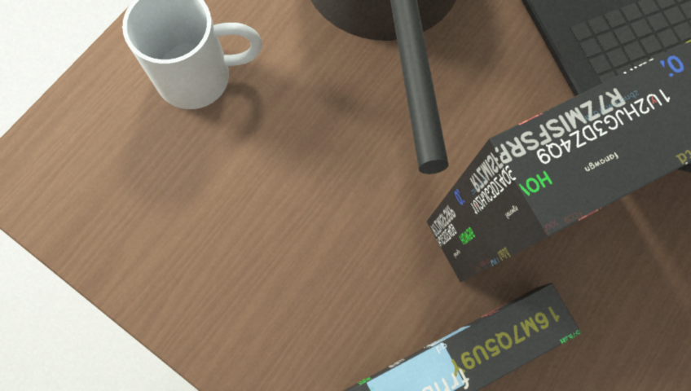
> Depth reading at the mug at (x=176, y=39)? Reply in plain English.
In camera coordinates, the mug at (x=176, y=39) has a depth of 55.4cm.
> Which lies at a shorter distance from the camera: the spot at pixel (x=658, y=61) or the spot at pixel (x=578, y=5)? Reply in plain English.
Of the spot at pixel (x=658, y=61) and the spot at pixel (x=578, y=5), the lower depth value goes to the spot at pixel (x=658, y=61).
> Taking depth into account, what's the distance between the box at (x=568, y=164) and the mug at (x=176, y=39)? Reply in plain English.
The box at (x=568, y=164) and the mug at (x=176, y=39) sit about 38.7cm from each other.
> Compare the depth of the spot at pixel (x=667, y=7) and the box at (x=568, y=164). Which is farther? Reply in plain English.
Of the spot at pixel (x=667, y=7) and the box at (x=568, y=164), the one farther from the camera is the spot at pixel (x=667, y=7).
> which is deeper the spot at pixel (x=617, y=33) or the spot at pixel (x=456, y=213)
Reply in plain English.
Between the spot at pixel (x=456, y=213) and the spot at pixel (x=617, y=33), the one that lies farther from the camera is the spot at pixel (x=617, y=33).
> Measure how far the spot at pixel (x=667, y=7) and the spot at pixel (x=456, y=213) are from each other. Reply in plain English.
As the crow flies, the spot at pixel (x=667, y=7) to the spot at pixel (x=456, y=213) is 34.2cm.
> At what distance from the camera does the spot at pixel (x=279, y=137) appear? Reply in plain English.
From the lens, the spot at pixel (x=279, y=137) is about 54.8cm away.
